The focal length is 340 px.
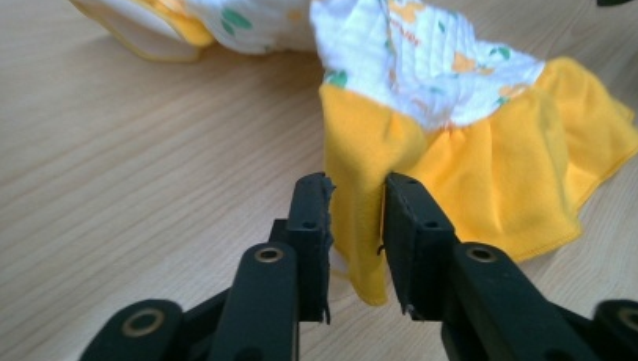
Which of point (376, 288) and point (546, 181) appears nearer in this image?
point (376, 288)

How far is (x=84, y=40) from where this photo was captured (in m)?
0.208

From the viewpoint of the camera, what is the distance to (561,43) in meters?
0.279

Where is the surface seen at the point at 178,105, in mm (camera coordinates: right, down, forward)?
(-79, -42, 192)

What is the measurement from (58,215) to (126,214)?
2.8cm

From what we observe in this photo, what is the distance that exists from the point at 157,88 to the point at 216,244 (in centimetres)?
10.3

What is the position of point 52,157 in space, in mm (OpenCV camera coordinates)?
(-130, -11, 166)

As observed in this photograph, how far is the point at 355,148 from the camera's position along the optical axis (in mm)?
106

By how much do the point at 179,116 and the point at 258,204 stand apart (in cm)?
6.9

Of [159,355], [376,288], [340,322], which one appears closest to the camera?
[159,355]

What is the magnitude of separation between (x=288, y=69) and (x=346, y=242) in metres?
0.137

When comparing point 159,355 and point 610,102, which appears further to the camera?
point 610,102

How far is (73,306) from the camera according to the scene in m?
0.134

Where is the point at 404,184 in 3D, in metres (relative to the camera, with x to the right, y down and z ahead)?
(0.024, 0.001, 0.095)

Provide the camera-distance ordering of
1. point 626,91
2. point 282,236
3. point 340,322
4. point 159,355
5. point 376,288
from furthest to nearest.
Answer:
point 626,91 > point 340,322 > point 376,288 > point 282,236 > point 159,355

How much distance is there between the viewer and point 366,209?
0.348 feet

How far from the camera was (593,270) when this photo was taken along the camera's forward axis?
0.570ft

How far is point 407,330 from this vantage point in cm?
14.7

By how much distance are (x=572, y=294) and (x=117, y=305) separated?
0.209m

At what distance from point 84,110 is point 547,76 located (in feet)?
0.878

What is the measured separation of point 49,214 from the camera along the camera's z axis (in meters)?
0.152

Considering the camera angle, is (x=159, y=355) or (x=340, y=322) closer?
(x=159, y=355)

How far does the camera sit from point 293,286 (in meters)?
0.061
